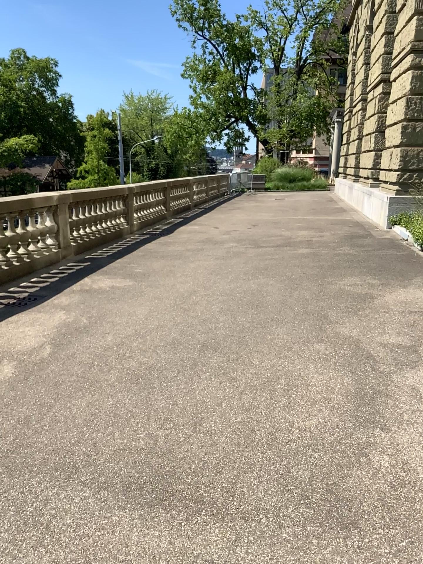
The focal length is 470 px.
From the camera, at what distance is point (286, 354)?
12.2 ft

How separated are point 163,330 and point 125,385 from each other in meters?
1.09

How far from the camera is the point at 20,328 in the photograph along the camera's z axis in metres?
4.48

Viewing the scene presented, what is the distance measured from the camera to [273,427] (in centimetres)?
272

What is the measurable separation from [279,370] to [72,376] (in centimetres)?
150

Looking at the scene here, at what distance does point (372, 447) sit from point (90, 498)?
4.84 ft

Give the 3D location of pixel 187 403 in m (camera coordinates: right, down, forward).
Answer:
(-0.15, 0.81, 3.00)

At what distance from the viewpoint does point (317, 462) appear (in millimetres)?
2410

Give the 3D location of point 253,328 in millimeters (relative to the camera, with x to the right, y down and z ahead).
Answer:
(391, 479, 4297)

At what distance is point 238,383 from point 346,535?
1404 millimetres

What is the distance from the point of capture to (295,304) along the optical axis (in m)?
4.93

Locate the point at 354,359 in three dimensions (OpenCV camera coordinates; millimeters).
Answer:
(1100, 636, 3592)

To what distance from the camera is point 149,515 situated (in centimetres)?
207

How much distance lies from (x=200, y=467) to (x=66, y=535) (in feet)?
2.32

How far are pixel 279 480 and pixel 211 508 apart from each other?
1.25 feet

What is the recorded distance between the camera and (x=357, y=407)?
2914 mm

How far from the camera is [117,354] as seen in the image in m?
3.74

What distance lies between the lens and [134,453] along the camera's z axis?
2.49 metres
